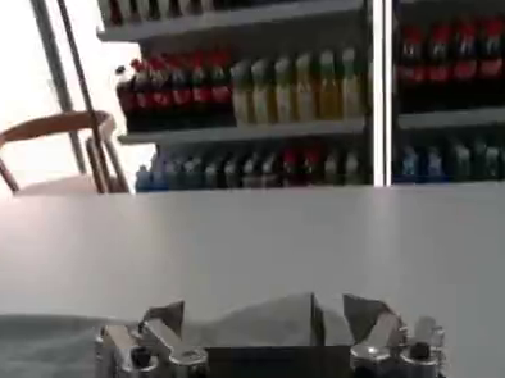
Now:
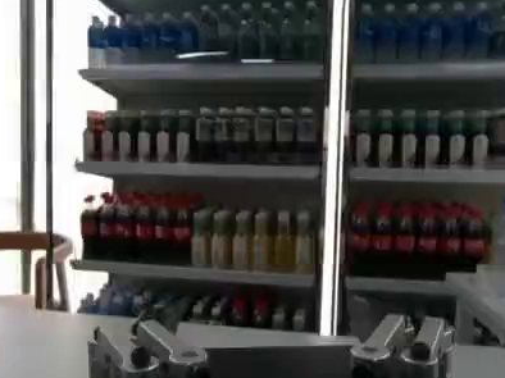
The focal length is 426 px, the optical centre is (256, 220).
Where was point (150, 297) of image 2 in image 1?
[200, 162]
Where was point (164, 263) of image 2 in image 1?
[209, 126]
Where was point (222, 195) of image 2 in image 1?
[258, 43]
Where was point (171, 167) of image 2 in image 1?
[197, 20]
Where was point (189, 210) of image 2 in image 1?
[224, 67]
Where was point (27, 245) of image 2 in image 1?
[72, 126]
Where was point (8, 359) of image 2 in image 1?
[88, 244]
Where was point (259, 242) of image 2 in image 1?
[303, 91]
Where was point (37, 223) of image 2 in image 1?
[76, 102]
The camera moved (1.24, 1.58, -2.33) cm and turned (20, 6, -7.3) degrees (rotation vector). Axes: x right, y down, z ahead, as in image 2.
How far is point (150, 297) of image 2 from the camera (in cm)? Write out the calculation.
In image 1: (200, 162)
Lens distortion: small
Without the rotation = (200, 162) rotated by (-20, -6, 7.3) degrees = (151, 303)
Parallax in y = 303 − 297 = 6 px, too small to triangulate
Estimated depth ≈ 157.2 cm
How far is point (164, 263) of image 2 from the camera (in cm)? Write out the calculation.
In image 1: (209, 126)
Lens distortion: small
Without the rotation = (209, 126) rotated by (-20, -6, 7.3) degrees = (167, 268)
Parallax in y = 268 − 263 = 5 px, too small to triangulate
Estimated depth ≈ 149.5 cm
